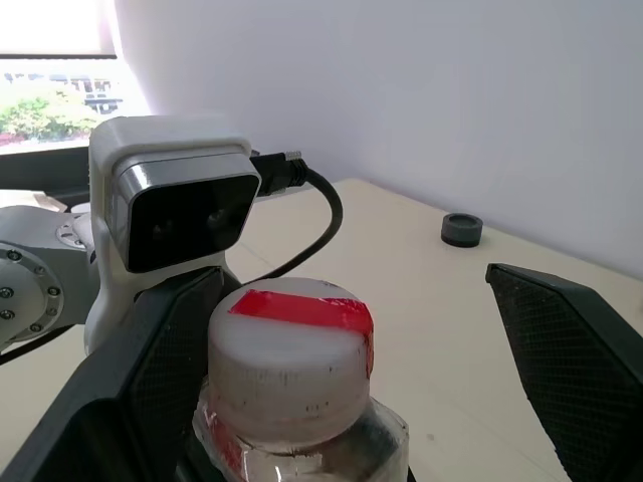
Input: depth from camera for the cap at (291, 346)
No need to be exact.
Output: The scene depth at the cap at (291, 346) is 3in.
Input: depth from camera for the spot at (522, 351)
No need to be exact.
Output: The scene depth at the spot at (522, 351) is 3in.
Input: depth from camera for the spot at (191, 383)
No need to be exact.
Output: The scene depth at the spot at (191, 383) is 3in.
Input: depth from camera for the spot at (47, 308)
No need to be exact.
Output: The scene depth at the spot at (47, 308) is 8in.
Input: depth from camera for the spot at (241, 177)
No need to be exact.
Output: The scene depth at the spot at (241, 177) is 5in.
Input: depth from camera for the spot at (216, 175)
No need to be exact.
Output: The scene depth at the spot at (216, 175) is 5in.
